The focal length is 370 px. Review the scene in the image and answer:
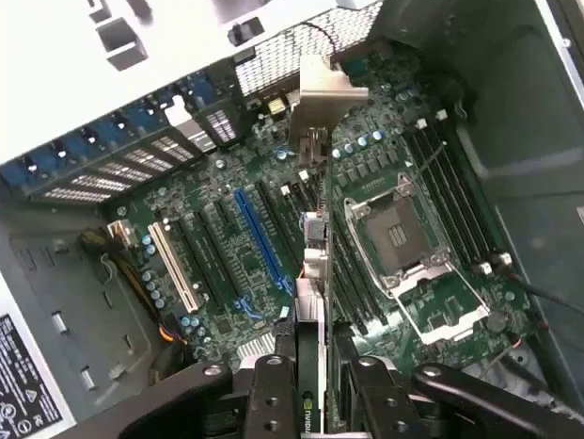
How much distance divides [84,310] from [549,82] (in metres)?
0.33

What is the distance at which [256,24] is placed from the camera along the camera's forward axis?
19.5 centimetres

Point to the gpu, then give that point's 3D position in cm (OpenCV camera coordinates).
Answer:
(315, 259), at (1.0, 1.6, 15.2)

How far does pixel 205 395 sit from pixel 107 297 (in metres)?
0.23

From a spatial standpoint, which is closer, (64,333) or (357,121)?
(64,333)

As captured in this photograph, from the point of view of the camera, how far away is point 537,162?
10.49 inches

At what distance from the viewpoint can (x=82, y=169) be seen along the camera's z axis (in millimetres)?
237

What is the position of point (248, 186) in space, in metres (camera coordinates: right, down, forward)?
(-0.040, -0.030, 0.344)

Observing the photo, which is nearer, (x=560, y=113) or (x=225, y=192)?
(x=560, y=113)

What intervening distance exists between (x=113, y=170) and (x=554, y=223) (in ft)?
1.09

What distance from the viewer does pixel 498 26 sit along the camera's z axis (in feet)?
0.78

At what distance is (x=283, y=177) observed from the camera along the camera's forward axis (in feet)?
1.13

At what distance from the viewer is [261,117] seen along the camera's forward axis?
33.4 cm

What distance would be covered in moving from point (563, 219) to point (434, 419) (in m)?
0.24

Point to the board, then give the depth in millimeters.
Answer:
(225, 278), 343 millimeters

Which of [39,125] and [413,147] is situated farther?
[413,147]

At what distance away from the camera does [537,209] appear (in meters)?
0.29

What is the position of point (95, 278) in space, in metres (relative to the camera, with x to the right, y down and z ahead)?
(-0.152, 0.045, 0.284)

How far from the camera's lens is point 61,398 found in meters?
0.20
